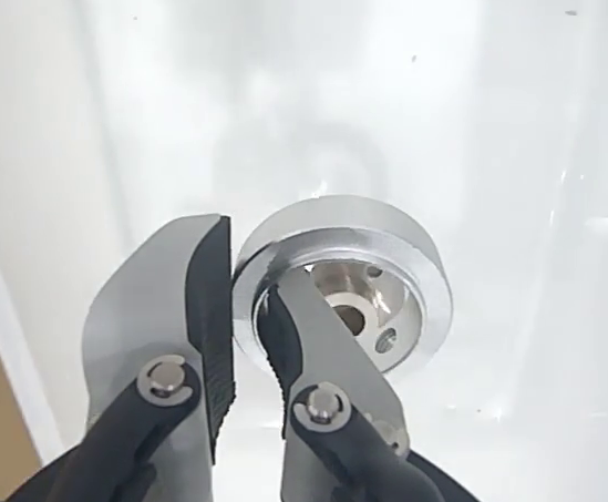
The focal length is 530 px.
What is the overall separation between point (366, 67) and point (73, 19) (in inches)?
4.17

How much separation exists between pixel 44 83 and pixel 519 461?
29.3 centimetres

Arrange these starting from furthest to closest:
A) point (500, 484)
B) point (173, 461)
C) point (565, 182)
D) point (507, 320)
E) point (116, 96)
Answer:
point (500, 484) → point (507, 320) → point (565, 182) → point (116, 96) → point (173, 461)

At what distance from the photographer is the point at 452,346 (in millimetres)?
253

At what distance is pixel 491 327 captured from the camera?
0.249m

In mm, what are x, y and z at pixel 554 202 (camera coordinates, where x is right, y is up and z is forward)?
(99, 19, 222)

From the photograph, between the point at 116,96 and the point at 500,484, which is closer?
the point at 116,96

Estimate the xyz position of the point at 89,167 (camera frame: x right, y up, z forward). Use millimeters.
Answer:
(-87, 34, 207)

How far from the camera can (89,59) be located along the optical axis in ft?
0.618

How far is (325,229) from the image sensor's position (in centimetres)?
12.0

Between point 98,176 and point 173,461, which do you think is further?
point 98,176

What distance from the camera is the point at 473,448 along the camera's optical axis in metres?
0.285

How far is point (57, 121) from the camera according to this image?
198 millimetres

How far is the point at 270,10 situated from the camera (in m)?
0.185

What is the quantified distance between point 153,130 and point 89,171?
0.033 metres

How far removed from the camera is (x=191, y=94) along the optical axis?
0.644 ft

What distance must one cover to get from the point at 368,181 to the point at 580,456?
0.648ft
